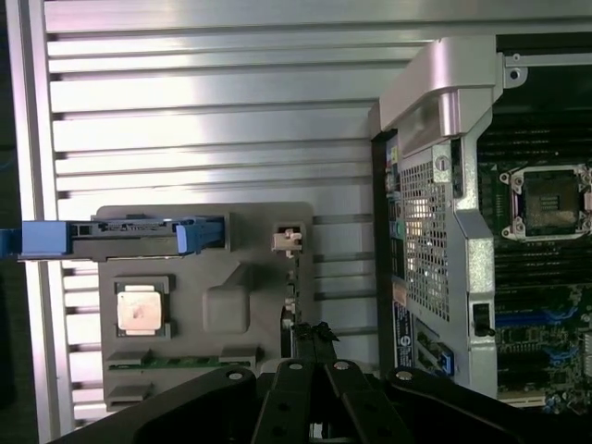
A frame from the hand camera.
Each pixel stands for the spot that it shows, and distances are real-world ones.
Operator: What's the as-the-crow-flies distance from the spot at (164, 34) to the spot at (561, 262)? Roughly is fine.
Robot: 47 centimeters
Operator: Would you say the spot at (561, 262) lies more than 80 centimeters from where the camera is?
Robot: no
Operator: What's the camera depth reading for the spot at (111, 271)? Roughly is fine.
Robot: 36 centimeters
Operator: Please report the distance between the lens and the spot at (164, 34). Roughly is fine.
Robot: 37 centimeters
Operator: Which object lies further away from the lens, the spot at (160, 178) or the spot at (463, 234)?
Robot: the spot at (160, 178)
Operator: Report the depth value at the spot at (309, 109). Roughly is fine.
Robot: 37 centimeters
